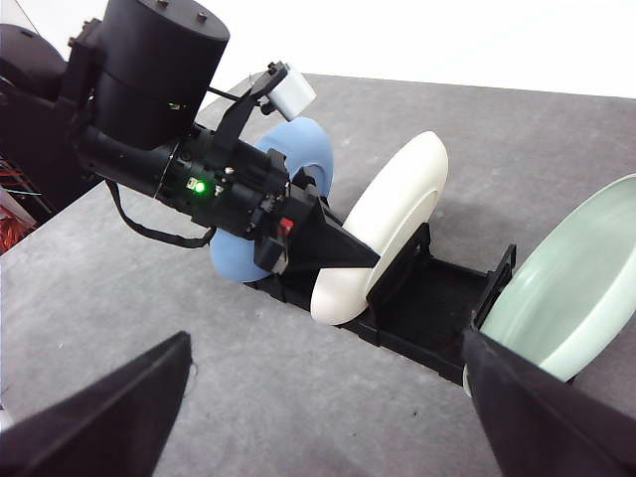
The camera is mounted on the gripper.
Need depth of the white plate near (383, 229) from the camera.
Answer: 33.6 cm
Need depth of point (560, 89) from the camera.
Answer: 67.5 cm
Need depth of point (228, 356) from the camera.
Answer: 49.7 cm
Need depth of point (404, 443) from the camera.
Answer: 38.0 cm
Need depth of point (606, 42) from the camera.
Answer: 59.2 cm
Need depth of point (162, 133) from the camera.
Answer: 28.7 cm
